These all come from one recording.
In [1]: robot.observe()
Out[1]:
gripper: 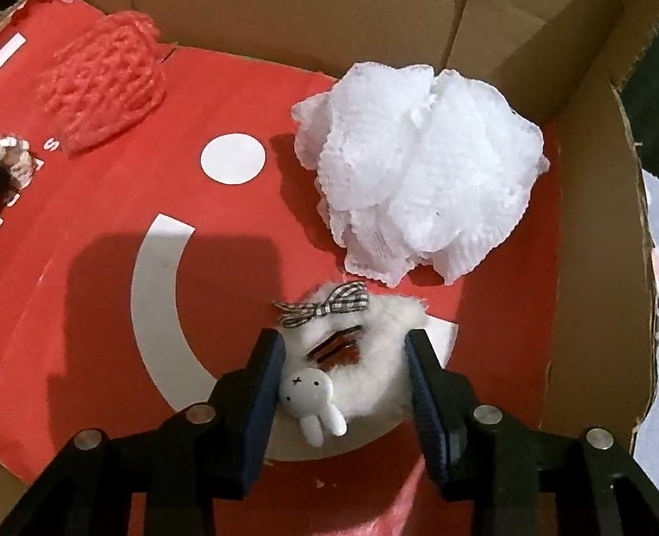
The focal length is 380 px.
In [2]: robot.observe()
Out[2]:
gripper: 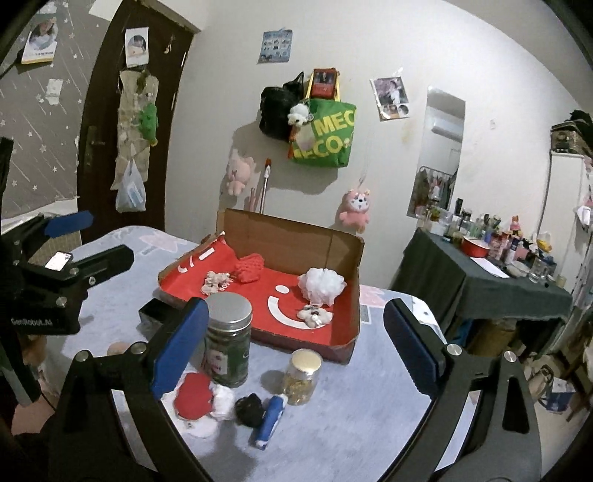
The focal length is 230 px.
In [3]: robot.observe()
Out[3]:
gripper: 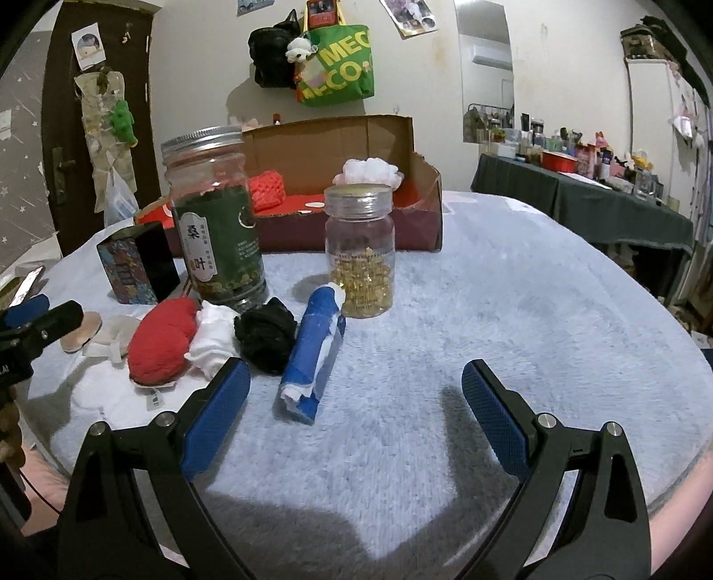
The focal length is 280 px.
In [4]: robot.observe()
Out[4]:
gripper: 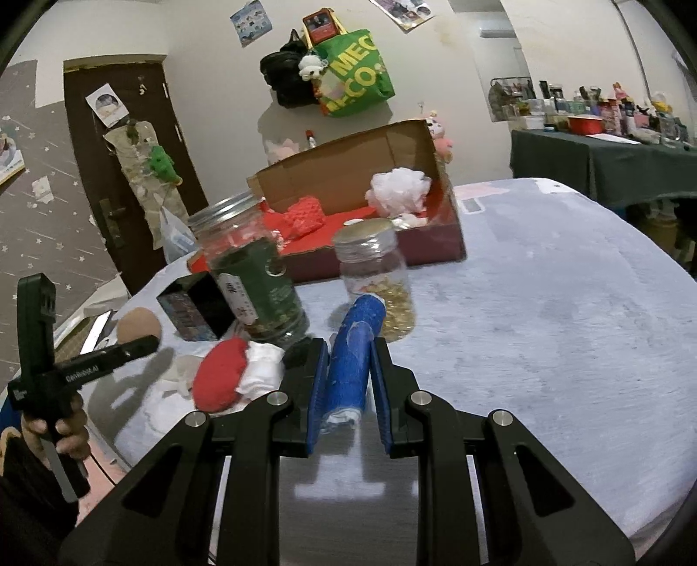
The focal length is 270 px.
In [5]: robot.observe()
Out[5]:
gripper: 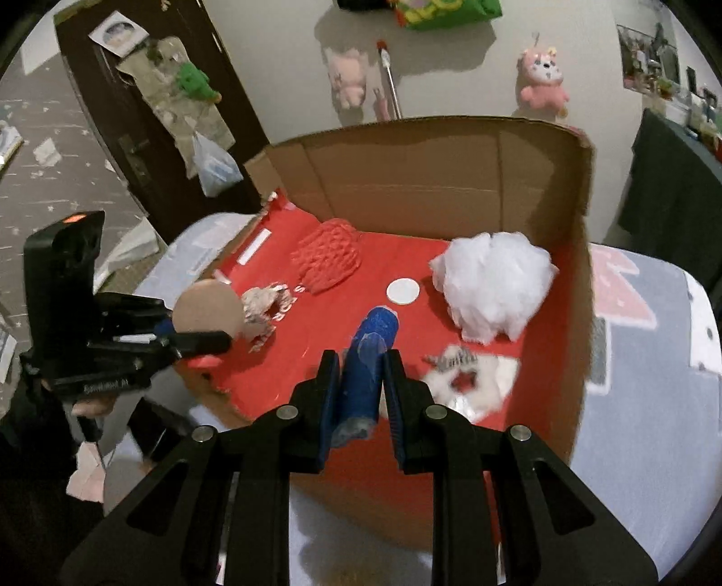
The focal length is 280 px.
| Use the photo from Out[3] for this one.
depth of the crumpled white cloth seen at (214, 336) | 12.6 centimeters |
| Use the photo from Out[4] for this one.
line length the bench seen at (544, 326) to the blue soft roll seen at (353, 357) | 12.9 centimeters |
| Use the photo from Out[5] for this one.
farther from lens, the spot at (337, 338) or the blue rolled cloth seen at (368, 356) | The spot at (337, 338) |
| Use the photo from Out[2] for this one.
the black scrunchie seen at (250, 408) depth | 20.0 centimeters |
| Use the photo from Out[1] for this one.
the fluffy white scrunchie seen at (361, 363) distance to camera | 10.8 centimeters |
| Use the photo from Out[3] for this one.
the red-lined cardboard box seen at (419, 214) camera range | 22.5 centimeters |
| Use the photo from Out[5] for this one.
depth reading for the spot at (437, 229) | 28.8 centimeters |
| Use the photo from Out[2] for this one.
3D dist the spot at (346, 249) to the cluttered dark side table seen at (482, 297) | 69.3 centimeters |
